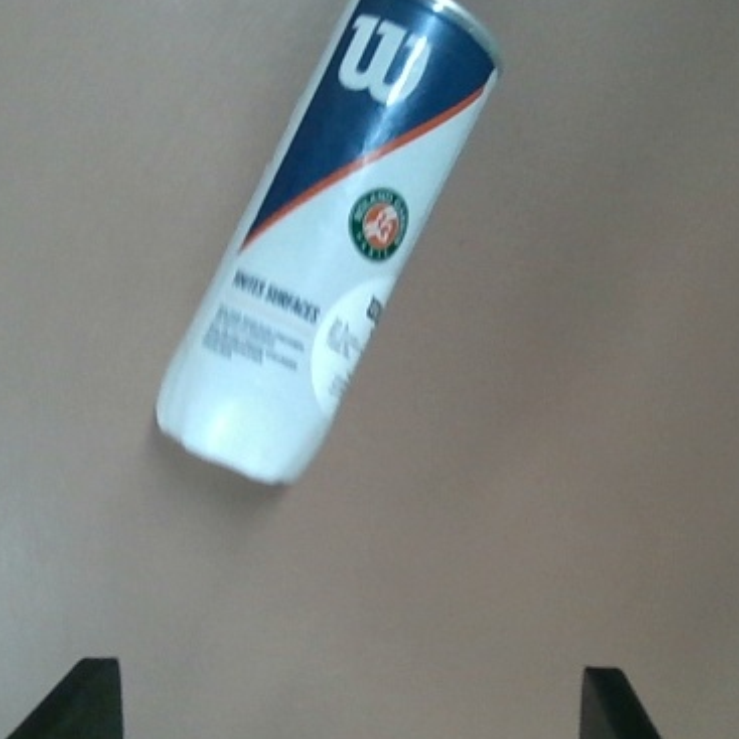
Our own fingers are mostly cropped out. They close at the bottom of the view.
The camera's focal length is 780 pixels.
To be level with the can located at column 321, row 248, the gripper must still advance 16.3 centimeters.
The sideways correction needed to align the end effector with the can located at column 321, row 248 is 2.2 centimeters to the left.
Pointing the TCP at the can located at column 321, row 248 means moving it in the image up.
